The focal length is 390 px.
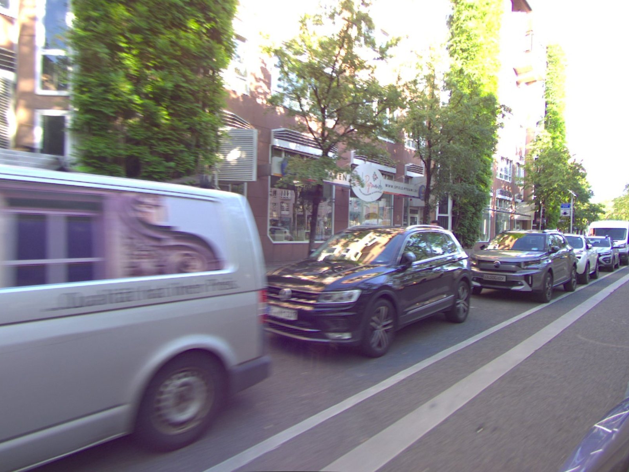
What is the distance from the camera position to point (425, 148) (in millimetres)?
16042

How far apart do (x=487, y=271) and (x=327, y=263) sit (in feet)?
18.4

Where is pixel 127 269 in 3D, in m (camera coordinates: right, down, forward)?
(-1.22, 0.21, 2.49)

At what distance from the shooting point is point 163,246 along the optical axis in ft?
8.80

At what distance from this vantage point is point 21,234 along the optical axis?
206 centimetres

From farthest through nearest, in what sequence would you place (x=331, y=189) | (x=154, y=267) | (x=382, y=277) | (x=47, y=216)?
(x=331, y=189)
(x=382, y=277)
(x=154, y=267)
(x=47, y=216)

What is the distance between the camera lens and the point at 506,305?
27.9 ft

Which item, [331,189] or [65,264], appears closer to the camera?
[65,264]

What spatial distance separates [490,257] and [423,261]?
5289 mm

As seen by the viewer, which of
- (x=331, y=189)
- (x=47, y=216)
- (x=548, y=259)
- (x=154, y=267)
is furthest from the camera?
(x=331, y=189)

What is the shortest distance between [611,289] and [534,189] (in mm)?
30158

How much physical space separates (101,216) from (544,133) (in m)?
38.1

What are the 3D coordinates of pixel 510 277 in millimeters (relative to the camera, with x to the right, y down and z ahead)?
(4367, 886, 9011)

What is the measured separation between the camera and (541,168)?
34131mm

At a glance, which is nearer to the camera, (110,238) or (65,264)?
(65,264)

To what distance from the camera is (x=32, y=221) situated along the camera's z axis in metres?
2.11

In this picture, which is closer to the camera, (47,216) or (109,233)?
(47,216)

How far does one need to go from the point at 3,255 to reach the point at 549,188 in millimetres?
36354

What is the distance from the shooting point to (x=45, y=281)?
2.10 metres

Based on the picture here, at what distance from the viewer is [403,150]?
71.6 ft

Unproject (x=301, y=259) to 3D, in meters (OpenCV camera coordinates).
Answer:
(-0.20, 0.34, 5.84)

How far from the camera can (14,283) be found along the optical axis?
6.57 feet

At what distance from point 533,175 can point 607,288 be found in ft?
77.2
